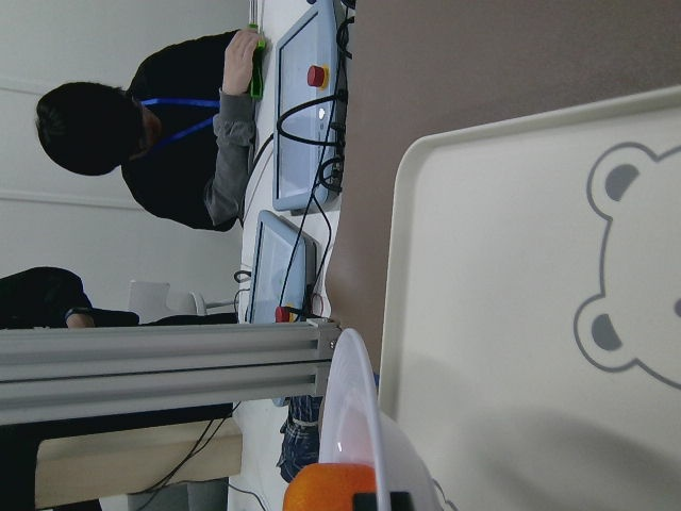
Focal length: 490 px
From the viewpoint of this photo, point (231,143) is 116.4 cm away.
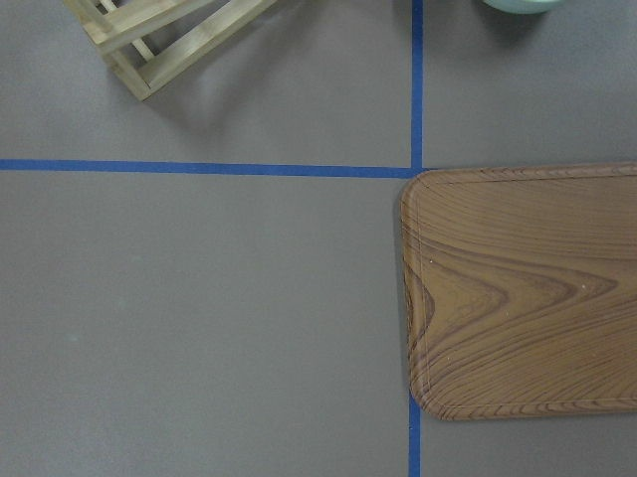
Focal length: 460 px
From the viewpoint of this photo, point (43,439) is 40.5 cm away.
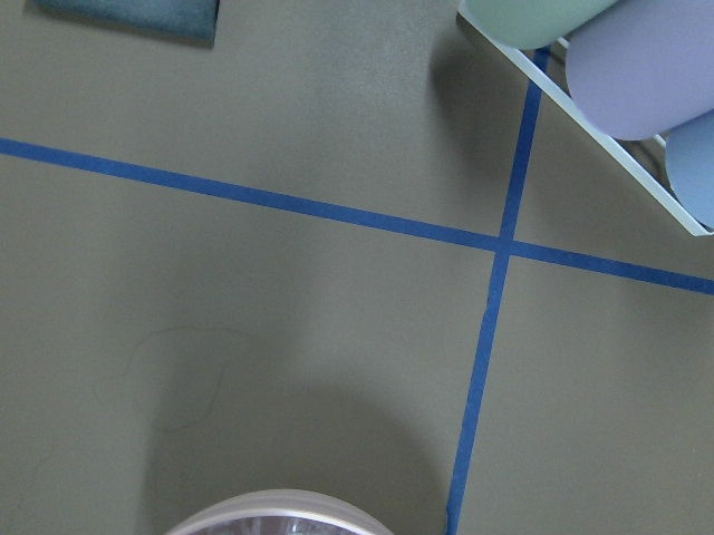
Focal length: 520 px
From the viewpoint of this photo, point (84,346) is 33.8 cm away.
